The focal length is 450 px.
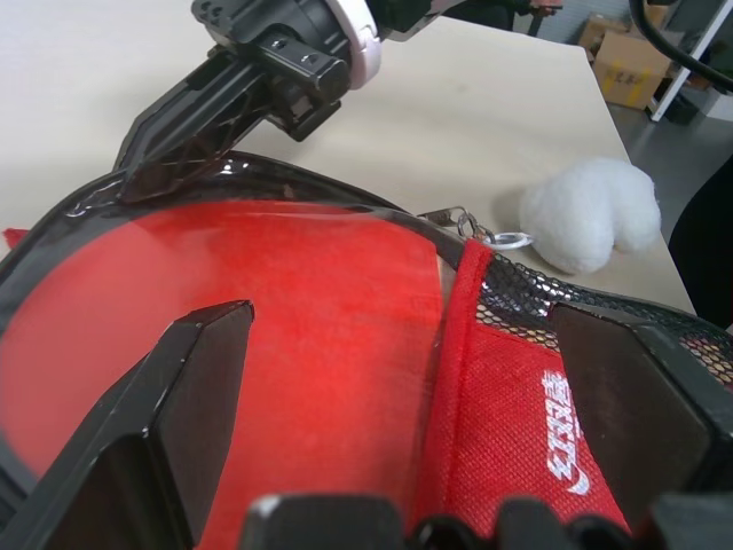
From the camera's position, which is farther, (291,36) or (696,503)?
(291,36)

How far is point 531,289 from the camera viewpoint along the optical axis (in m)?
0.189

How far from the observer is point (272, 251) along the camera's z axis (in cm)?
18.8

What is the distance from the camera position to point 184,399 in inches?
2.62

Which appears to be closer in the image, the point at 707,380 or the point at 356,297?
the point at 707,380

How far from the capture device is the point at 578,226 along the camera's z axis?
210mm

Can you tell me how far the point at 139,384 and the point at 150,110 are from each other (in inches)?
6.05

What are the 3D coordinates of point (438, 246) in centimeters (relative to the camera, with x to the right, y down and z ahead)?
(3.3, -1.3, 20.2)

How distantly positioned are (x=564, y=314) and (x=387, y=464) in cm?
7.1

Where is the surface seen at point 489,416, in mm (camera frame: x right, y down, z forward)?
(40, 45, 144)

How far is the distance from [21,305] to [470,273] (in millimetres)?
169

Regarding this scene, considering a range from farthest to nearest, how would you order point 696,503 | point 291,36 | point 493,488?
point 291,36 → point 493,488 → point 696,503

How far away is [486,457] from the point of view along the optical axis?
13.5cm

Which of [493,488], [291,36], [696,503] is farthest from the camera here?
[291,36]

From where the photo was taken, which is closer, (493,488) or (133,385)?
(133,385)

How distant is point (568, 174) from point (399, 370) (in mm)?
135

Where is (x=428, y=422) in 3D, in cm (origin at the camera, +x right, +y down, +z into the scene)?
(2.1, 4.6, 14.4)

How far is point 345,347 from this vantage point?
0.163 metres

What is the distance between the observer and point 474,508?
0.413 feet

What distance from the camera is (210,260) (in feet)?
0.596

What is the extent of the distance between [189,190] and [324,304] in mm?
86

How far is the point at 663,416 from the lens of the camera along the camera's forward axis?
0.067 meters

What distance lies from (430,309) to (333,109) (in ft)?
0.326
